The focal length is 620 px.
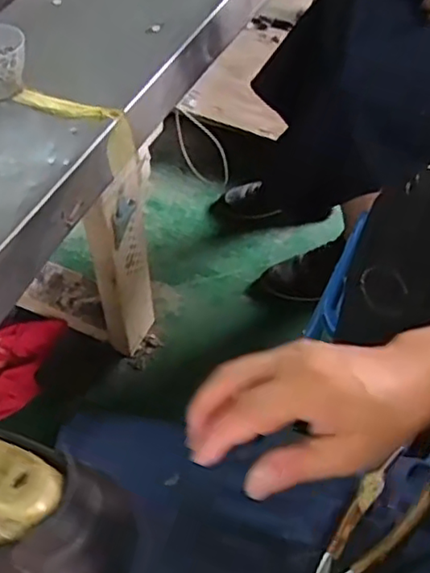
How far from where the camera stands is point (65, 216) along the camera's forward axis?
0.549 m

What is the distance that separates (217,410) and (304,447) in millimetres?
53

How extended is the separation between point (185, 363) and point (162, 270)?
0.823ft

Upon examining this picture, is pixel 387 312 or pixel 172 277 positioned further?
pixel 172 277

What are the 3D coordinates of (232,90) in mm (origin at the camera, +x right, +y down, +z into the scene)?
(43, -499, 1606)

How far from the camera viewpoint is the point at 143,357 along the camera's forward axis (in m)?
1.225

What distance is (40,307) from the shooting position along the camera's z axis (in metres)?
1.203

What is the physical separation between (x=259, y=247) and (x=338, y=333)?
0.742 metres

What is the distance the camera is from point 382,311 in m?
0.693

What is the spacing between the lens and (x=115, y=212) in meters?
0.904

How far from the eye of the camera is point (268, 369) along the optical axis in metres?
0.351

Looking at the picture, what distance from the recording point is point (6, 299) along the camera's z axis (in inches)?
19.61

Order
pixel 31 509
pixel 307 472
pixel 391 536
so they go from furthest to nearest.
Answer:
pixel 391 536 → pixel 307 472 → pixel 31 509

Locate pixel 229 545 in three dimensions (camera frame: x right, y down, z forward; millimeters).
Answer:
(11, 207, 486)

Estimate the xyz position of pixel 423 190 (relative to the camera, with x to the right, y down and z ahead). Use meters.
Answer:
(0.247, -0.113, 0.752)

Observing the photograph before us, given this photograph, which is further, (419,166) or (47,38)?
(419,166)

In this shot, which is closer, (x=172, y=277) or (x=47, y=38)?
(x=47, y=38)

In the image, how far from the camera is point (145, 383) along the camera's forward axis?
121.9cm

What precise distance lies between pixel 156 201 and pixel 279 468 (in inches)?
48.07

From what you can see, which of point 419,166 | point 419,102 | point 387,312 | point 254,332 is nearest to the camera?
point 387,312

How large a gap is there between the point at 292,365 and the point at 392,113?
2.538 feet

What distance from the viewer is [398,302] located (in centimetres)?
70.7

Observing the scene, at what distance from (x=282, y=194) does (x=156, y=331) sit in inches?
16.07
